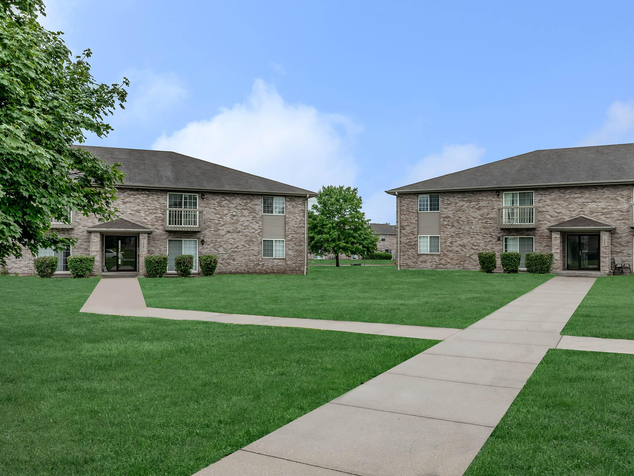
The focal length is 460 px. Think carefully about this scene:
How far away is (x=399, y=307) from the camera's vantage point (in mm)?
12134

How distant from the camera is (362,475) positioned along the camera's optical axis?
324 centimetres

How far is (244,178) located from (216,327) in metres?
23.4

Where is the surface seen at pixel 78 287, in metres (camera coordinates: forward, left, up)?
(19.71, 10.06, -2.07)

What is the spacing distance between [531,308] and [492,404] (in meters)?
8.52

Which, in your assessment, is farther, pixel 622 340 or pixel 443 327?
pixel 443 327

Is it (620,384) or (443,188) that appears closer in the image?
(620,384)

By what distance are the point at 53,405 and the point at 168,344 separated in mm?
2985

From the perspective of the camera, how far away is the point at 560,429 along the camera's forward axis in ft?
13.2

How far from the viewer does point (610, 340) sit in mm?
7785

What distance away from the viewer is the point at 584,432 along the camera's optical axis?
13.0 ft

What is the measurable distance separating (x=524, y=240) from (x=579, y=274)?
4.24 metres

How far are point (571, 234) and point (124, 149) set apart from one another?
98.3 feet

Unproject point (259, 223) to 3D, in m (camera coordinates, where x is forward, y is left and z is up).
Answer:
(30.51, 3.81, 0.97)

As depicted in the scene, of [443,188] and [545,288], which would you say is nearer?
[545,288]

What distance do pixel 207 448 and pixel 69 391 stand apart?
2.52 meters

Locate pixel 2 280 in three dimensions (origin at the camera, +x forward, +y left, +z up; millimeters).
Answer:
(22388, 14995, -2044)

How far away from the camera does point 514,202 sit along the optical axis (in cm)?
2980

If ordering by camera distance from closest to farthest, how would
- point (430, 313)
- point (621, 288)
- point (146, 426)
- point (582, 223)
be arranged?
1. point (146, 426)
2. point (430, 313)
3. point (621, 288)
4. point (582, 223)

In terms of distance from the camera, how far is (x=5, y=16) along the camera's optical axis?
21.9ft

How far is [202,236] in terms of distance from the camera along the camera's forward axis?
29481 mm

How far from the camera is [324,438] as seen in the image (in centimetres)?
391

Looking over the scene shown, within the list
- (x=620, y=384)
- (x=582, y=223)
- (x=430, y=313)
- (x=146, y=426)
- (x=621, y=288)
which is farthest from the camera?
(x=582, y=223)
